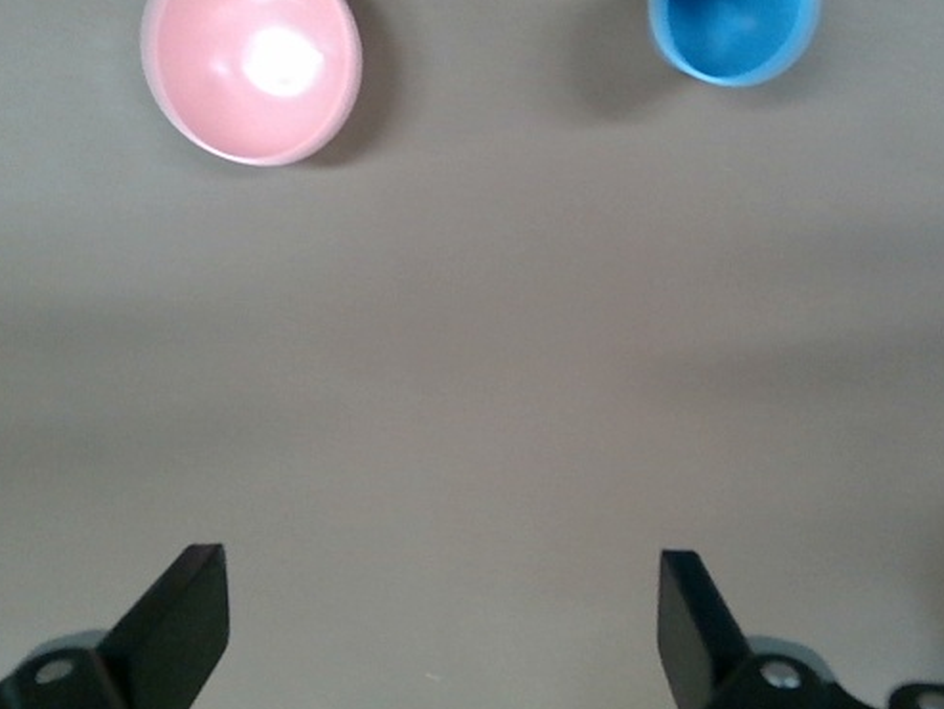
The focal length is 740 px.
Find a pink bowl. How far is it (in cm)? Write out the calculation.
Location: (249, 35)
Endpoints: (142, 51), (360, 51)
Apparent span = 360 - 142 = 218 px
True span ≈ 13.9 cm
Depth = focal length · true span / apparent span = 740 · 13.9 / 218 = 47.2 cm
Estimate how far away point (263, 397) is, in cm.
57.4
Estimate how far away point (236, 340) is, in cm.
56.5
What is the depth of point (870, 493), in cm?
56.1
